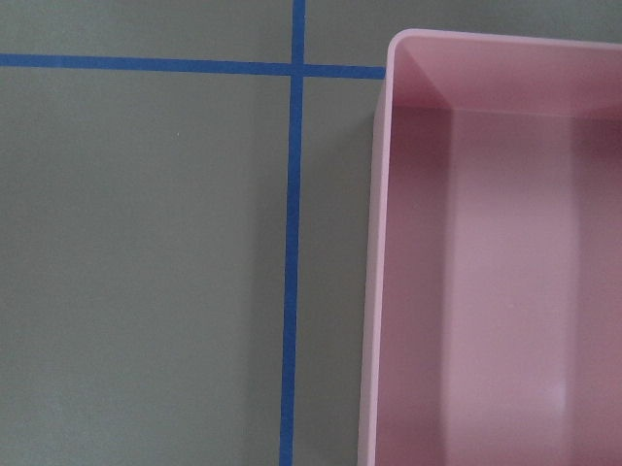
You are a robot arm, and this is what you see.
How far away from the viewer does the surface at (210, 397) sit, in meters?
0.347m
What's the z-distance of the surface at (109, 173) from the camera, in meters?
0.351m
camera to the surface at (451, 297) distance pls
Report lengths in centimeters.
35.4cm
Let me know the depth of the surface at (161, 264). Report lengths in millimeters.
350mm
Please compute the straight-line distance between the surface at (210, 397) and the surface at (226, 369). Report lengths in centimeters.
2.5cm
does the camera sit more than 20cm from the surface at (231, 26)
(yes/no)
Yes
